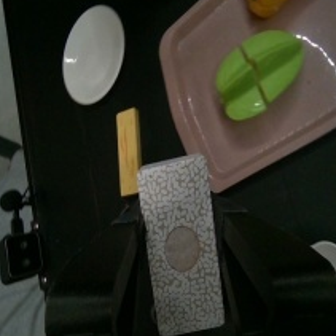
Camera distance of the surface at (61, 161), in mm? It's 382 millimetres away.
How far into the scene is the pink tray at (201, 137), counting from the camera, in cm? Estimated at 26.3 centimetres.
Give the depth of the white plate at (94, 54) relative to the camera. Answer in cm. The camera is 36.1 centimetres from the white plate at (94, 54).
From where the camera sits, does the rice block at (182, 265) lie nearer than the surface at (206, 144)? Yes
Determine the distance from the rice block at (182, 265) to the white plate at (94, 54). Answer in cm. Roughly 30.9 centimetres in a straight line.
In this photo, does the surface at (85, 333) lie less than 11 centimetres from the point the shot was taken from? Yes
